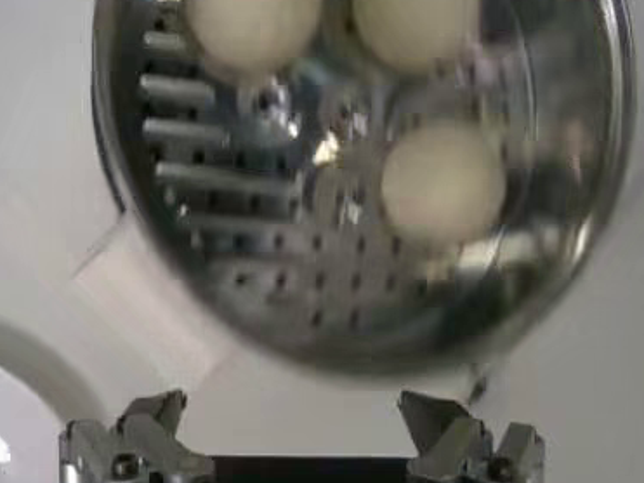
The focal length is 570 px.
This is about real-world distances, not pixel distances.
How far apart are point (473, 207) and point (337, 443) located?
0.919 feet

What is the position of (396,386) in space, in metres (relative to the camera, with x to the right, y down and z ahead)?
(0.068, 0.136, 0.535)

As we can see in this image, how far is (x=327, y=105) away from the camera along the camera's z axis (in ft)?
1.148

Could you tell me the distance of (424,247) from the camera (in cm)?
36.3

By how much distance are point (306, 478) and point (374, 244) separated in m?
0.224

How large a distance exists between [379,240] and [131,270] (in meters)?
0.165

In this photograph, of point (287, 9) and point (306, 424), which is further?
point (306, 424)

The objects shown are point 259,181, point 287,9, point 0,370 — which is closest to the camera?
point 287,9

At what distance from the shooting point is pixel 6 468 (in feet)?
1.312

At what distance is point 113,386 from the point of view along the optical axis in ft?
1.437

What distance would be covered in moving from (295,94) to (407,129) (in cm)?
7.5

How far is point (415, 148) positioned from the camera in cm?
34.3

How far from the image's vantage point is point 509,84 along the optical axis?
391mm

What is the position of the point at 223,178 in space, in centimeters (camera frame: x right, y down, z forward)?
(-5.8, -3.6, 32.6)

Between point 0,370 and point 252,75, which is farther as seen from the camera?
point 0,370

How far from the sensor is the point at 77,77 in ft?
1.399

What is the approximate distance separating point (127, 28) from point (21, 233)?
0.200 m

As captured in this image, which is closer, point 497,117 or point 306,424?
point 497,117

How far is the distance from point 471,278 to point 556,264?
0.058 meters

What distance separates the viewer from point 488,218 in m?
0.347

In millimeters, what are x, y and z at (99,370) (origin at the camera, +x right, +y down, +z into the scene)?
(-178, 103, 434)

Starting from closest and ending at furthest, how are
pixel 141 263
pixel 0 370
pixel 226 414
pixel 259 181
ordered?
pixel 141 263
pixel 259 181
pixel 0 370
pixel 226 414

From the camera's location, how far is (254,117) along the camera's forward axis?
0.333 meters
